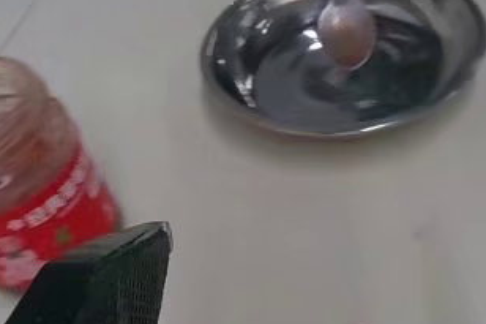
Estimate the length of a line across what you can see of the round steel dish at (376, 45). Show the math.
Actual span ≈ 13.5 cm
Edge pixels: (202, 70), (485, 30)
Apparent span = sqrt((485 - 202)^2 + (70 - 30)^2) = 286 px
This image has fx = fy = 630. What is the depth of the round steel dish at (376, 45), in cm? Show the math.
Depth = focal length * actual span / apparent span = 630 * 13.5 / 286 = 29.7 cm
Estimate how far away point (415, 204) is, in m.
0.258
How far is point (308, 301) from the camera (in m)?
0.234
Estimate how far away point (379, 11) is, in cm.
33.8
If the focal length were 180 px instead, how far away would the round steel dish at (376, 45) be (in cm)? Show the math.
Depth = focal length * actual span / apparent span = 180 * 13.5 / 286 = 8.5 cm
